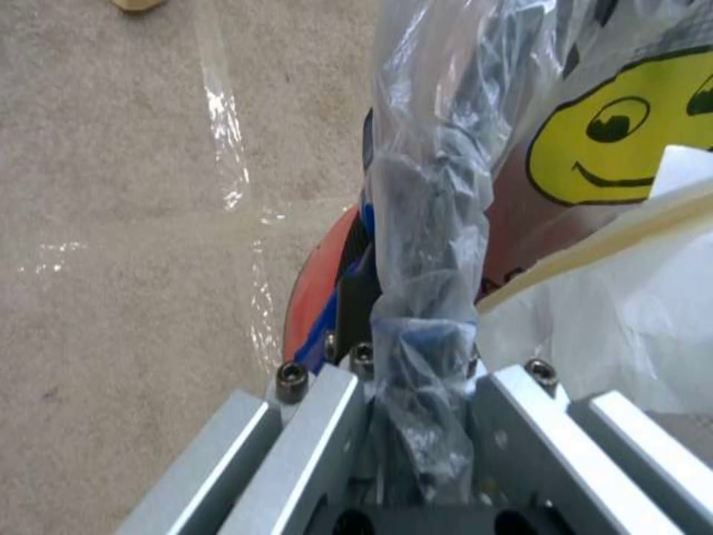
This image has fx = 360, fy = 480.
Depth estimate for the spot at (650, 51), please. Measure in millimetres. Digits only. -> 121
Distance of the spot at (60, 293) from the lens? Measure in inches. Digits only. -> 16.1
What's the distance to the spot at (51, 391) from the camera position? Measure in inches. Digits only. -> 15.0
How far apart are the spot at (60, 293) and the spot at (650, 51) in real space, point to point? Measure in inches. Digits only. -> 20.8
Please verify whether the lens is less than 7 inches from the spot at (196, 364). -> no
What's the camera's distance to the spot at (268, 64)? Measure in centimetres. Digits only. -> 63.3
